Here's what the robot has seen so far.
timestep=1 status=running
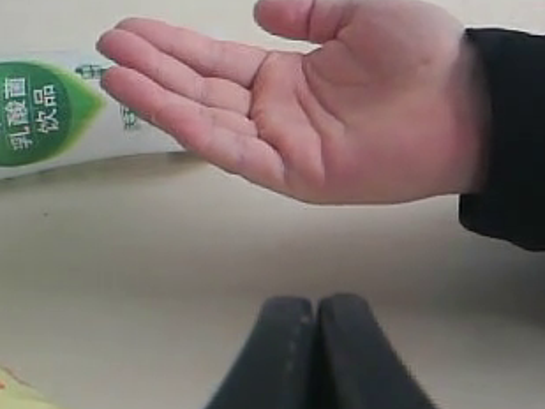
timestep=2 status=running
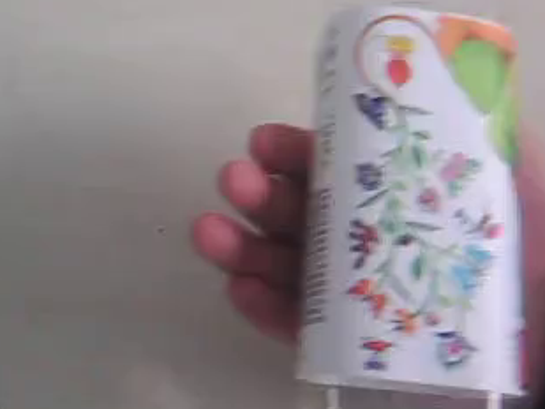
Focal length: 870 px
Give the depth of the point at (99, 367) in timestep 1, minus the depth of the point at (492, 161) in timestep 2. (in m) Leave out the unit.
0.136
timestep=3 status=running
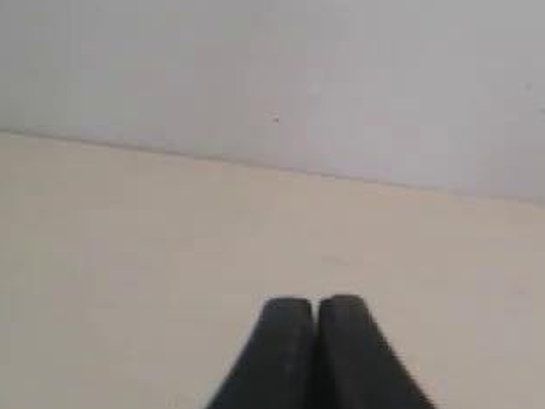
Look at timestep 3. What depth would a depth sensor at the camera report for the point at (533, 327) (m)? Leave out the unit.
0.534
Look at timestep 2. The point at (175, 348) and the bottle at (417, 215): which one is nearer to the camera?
bottle at (417, 215)
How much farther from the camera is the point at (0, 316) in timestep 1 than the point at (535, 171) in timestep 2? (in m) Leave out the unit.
0.116
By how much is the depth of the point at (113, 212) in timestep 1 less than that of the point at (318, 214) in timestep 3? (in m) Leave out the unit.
0.215
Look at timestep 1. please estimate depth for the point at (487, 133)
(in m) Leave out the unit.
0.298
